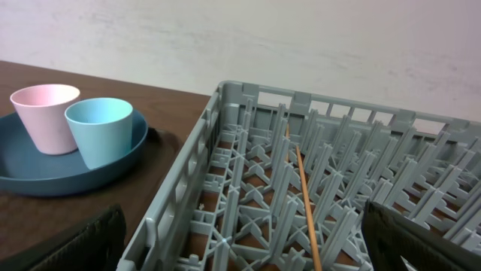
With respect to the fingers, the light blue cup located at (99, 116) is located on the left.
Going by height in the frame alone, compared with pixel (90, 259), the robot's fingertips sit higher.
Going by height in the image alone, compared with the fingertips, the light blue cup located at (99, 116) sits higher.
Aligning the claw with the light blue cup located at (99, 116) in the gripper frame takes 19.4cm to the left and 4.5cm down.
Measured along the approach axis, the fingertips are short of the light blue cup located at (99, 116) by 24.3cm.
